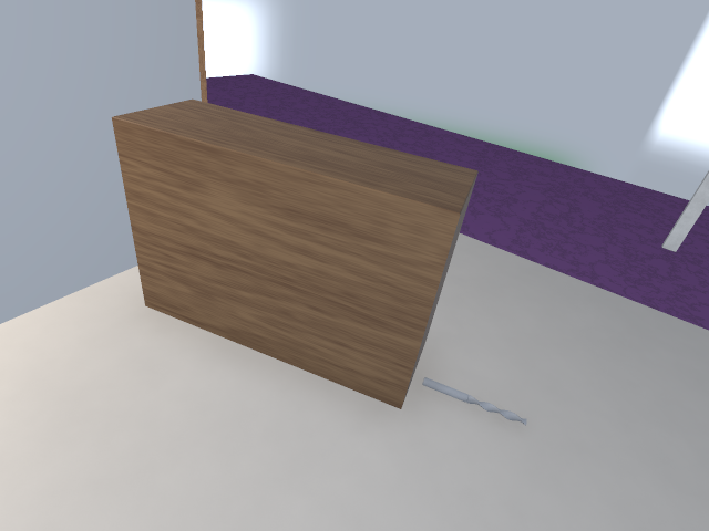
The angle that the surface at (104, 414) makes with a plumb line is 90 degrees.
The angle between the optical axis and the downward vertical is 57 degrees.
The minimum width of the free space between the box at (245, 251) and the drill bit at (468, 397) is 1 centimetre.
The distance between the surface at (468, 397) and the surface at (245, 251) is 22 centimetres.
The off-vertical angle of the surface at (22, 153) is 0 degrees.
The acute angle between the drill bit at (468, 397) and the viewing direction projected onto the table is 72 degrees.
